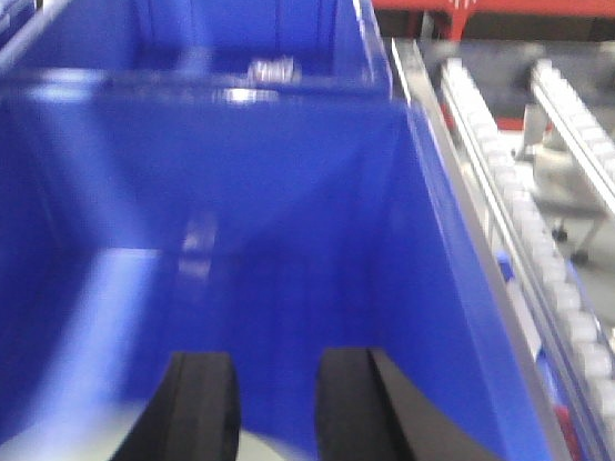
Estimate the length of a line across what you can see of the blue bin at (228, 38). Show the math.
Actual size ≈ 34.6 cm
Opposite edges: (22, 33), (380, 42)
Size in pixels = √((380 − 22)² + (42 − 33)²) = 358 px
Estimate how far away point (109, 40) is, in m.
0.728
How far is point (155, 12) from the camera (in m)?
0.863
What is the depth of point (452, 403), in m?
0.302
